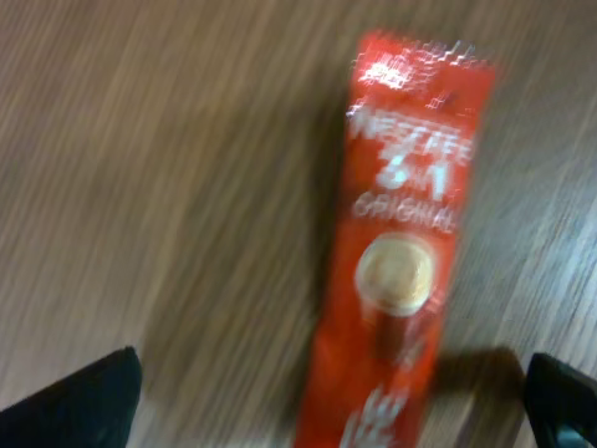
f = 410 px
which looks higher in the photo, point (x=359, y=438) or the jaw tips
The jaw tips
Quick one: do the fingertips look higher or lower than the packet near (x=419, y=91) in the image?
Lower
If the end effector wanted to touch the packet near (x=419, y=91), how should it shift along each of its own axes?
Right 2.0 cm, up 6.0 cm and forward 2.4 cm
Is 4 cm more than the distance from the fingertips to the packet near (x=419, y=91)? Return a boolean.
False
